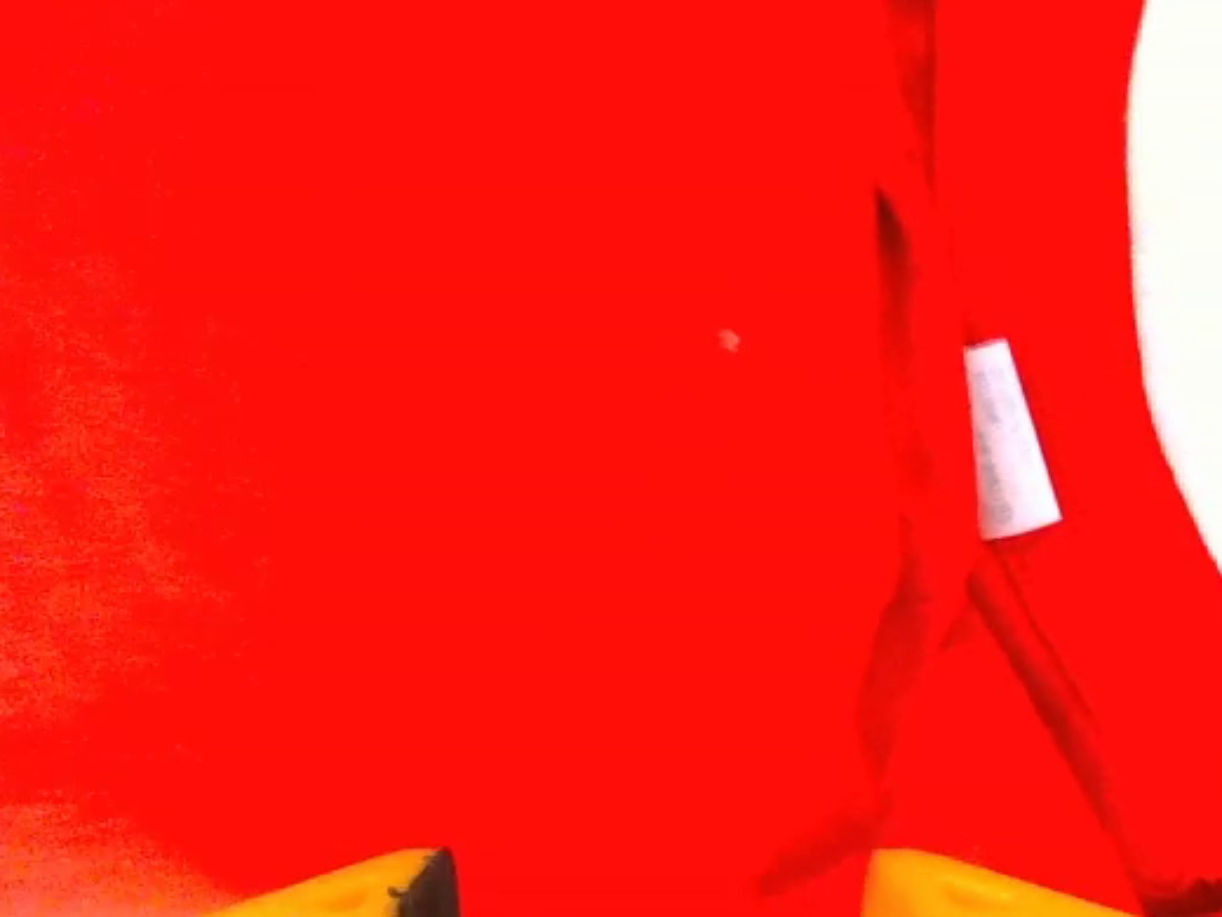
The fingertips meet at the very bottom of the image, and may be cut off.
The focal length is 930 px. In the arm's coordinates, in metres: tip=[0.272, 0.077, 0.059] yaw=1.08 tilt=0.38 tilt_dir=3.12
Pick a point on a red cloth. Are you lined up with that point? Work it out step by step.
Red cloth: at (367, 511)
Spot straight below the gripper: (710, 750)
Offset right in the image ≈ -0.054 m
Offset up in the image ≈ 0.035 m
Image right, in the arm's axes = (cos(yaw), sin(yaw)) = (cos(1.08), sin(1.08)) = (0.471, 0.882)
Image up, in the arm's axes = (-sin(yaw), cos(yaw)) = (-0.882, 0.471)
Move = offset right · image right + offset up · image up = -0.054 · (0.471, 0.882) + 0.035 · (-0.882, 0.471) = (-0.056, -0.031) m
Goal = tip + move = (0.272, 0.077) + (-0.056, -0.031) = (0.216, 0.046) m
Distance to move = √((-0.056)² + (-0.031)²) = 0.064 m
Lined up (within 0.02 m)? 0.064 ≥ 0.02, so no
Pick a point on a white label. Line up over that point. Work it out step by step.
White label: at (1016, 501)
Spot straight below the gripper: (710, 750)
Offset right in the image ≈ 0.042 m
Offset up in the image ≈ 0.037 m
Image right, in the arm's axes = (cos(yaw), sin(yaw)) = (cos(1.08), sin(1.08)) = (0.471, 0.882)
Image up, in the arm's axes = (-sin(yaw), cos(yaw)) = (-0.882, 0.471)
Move = offset right · image right + offset up · image up = 0.042 · (0.471, 0.882) + 0.037 · (-0.882, 0.471) = (-0.013, 0.054) m
Goal = tip + move = (0.272, 0.077) + (-0.013, 0.054) = (0.259, 0.131) m
Distance to move = √((-0.013)² + 0.054²) = 0.056 m
Lined up before the move (within 0.02 m)? 0.056 ≥ 0.02, so no
